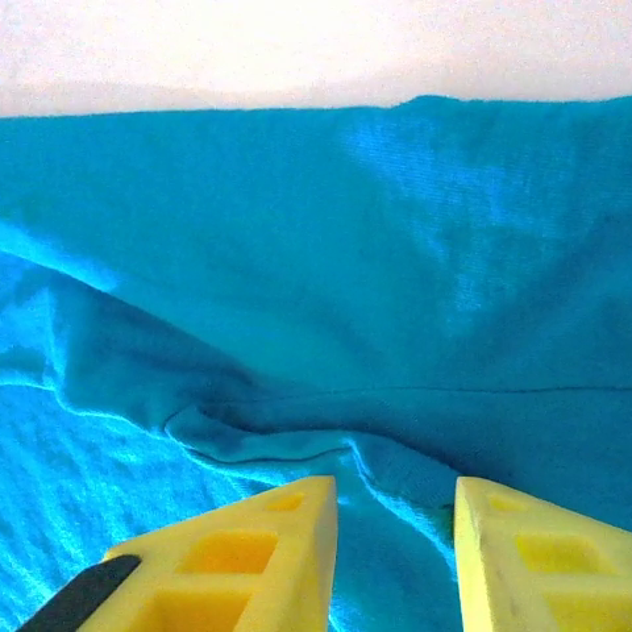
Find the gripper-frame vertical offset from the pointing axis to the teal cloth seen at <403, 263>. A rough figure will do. It's 3 cm up.
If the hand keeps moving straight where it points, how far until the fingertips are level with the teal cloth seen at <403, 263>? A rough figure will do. 4 cm more.
